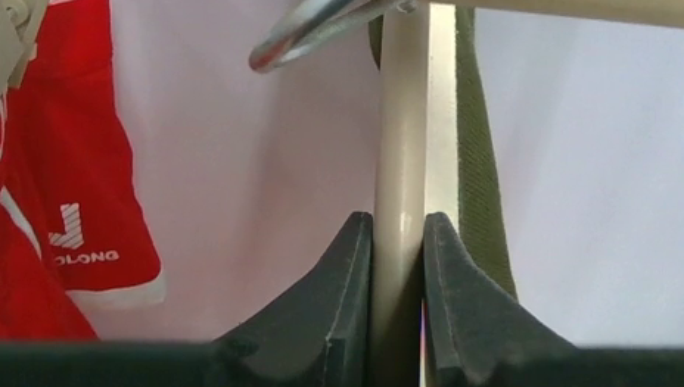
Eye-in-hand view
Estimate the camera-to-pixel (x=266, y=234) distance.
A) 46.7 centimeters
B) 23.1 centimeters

A

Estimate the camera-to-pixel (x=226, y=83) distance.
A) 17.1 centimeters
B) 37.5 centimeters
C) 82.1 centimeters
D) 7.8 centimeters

B

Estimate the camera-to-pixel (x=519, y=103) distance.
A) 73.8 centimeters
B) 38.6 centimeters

B

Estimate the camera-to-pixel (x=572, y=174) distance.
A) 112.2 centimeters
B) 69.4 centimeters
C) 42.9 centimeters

C

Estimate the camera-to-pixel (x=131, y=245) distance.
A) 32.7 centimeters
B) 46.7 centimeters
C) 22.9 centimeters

A

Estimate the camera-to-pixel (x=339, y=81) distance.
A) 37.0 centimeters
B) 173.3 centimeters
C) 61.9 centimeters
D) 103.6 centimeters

A

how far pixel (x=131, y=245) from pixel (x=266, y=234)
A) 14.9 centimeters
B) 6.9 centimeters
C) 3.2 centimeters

A

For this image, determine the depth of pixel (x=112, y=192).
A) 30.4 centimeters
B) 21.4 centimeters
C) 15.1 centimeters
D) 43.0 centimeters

A

